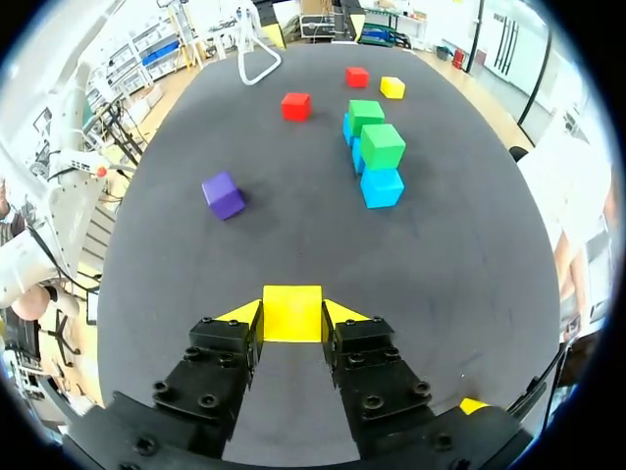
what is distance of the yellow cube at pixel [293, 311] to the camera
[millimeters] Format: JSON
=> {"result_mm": 110}
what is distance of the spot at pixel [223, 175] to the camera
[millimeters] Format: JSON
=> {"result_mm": 176}
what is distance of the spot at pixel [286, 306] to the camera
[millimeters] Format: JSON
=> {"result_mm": 112}
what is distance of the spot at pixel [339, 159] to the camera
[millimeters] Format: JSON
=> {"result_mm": 218}
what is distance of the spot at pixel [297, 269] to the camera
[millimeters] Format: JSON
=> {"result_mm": 171}
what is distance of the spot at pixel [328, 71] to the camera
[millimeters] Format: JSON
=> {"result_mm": 325}
